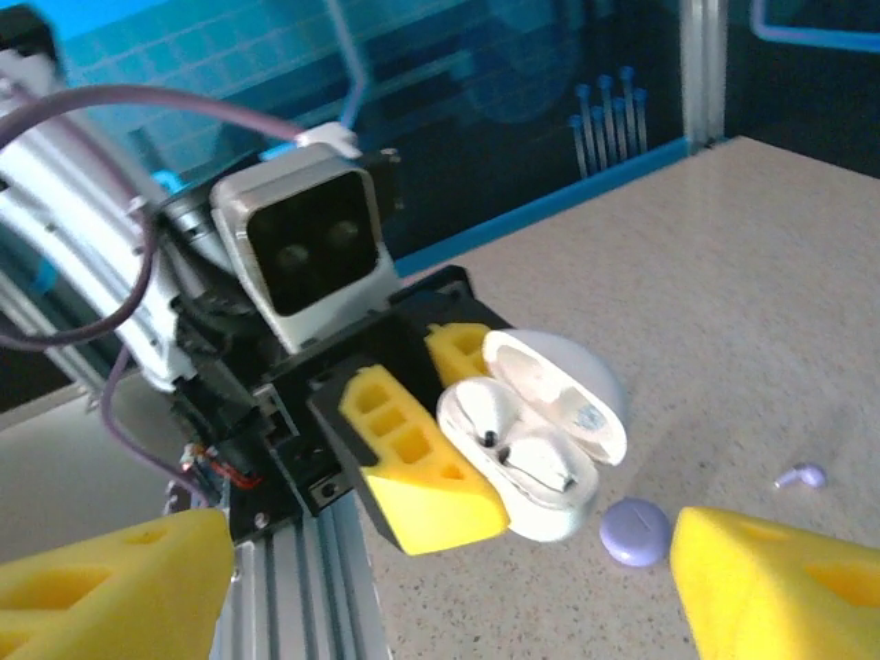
1. my fingertips and the tiny lilac earbud at x=802, y=475, less than 30 cm apart?
A. No
B. Yes
A
2. Tell me the gap between the fingertips and the round lilac puck at x=635, y=532.
A. 33.6 cm
B. 19.6 cm
A
3. What's the forward offset of the white charging case at x=549, y=475 from the fingertips along the tool axis?
A. 2.0 cm
B. 5.3 cm
C. 3.2 cm
C
4. Would you need to slide right to line up with the white charging case at x=549, y=475?
A. No
B. Yes
B
